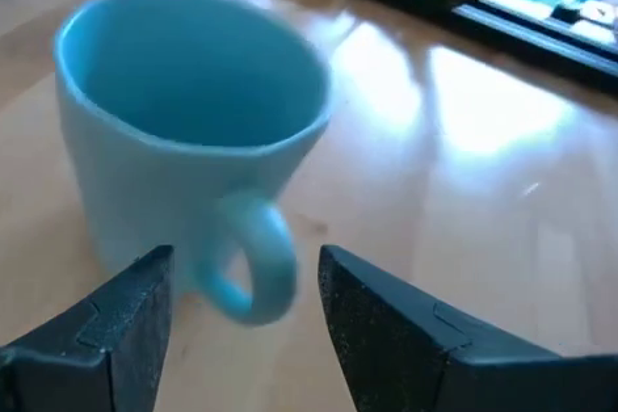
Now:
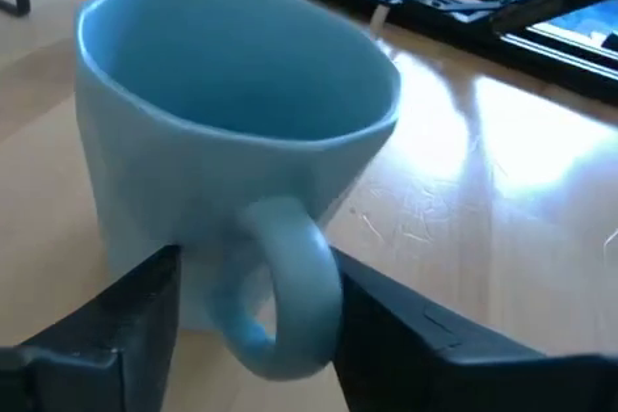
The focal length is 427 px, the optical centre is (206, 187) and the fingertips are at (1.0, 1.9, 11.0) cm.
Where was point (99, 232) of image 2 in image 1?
[84, 213]
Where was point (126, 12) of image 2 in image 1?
[101, 26]
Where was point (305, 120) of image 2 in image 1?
[255, 118]
